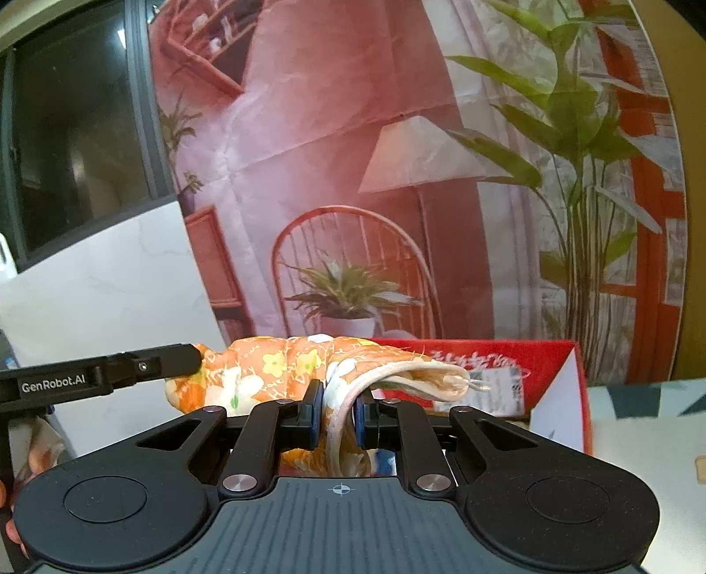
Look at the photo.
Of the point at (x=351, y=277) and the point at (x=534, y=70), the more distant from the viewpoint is the point at (x=351, y=277).
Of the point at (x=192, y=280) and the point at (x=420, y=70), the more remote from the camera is the point at (x=192, y=280).
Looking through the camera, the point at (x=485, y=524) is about 1.6 inches away.
